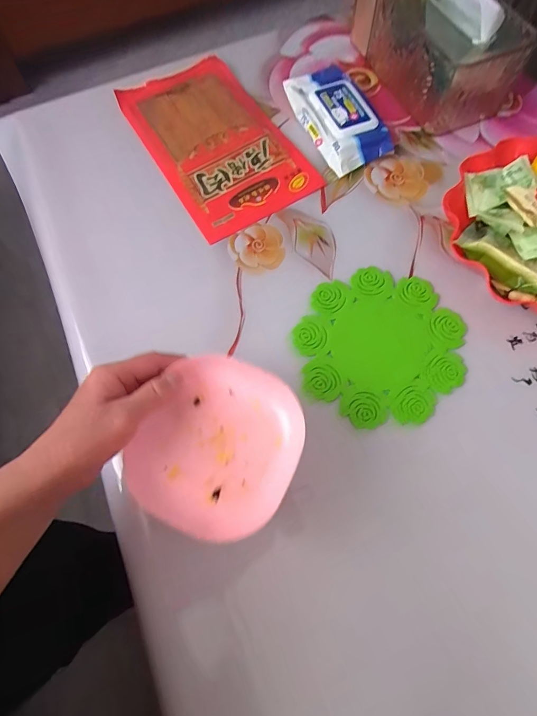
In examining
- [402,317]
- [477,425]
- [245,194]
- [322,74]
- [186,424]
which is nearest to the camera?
[186,424]

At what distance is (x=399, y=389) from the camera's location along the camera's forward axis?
1.225ft

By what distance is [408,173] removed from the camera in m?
0.475

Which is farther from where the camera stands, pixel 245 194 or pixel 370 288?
pixel 245 194

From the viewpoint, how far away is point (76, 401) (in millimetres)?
275

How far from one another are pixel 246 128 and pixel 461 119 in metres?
0.282

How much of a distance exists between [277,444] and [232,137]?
0.422 meters

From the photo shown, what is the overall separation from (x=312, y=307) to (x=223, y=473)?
0.203 meters

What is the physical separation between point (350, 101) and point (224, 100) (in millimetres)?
178

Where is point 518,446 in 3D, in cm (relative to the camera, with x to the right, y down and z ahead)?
(23.6, 8.3, 35.3)

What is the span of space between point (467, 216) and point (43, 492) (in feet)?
1.601

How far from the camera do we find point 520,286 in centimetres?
37.4

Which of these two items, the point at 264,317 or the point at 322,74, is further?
the point at 322,74

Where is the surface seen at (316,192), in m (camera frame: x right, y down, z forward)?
(0.060, -0.206, 0.467)

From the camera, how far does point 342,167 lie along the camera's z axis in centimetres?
46.4

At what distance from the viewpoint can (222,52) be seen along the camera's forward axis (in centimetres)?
60.2

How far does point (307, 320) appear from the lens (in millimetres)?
401

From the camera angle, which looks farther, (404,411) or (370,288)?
(370,288)

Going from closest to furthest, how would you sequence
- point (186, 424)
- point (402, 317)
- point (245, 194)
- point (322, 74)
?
point (186, 424), point (402, 317), point (245, 194), point (322, 74)

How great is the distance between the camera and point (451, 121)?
0.487 metres

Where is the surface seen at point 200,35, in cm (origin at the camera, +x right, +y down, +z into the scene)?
(-27.0, -128.1, 148.6)

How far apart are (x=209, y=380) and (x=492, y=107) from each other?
52.2cm

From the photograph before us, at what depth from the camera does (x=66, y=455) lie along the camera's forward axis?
9.99 inches
